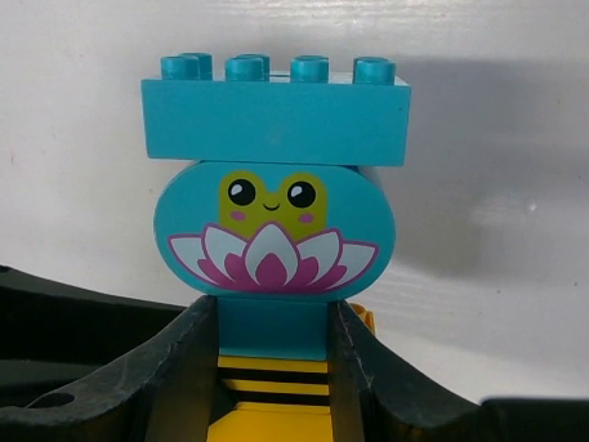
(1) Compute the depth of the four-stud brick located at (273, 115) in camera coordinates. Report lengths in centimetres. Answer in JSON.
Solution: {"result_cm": 12.1}
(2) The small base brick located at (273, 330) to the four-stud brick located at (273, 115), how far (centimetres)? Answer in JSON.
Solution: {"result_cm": 6.0}
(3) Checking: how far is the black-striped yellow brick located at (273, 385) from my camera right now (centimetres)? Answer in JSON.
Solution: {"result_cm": 15.0}
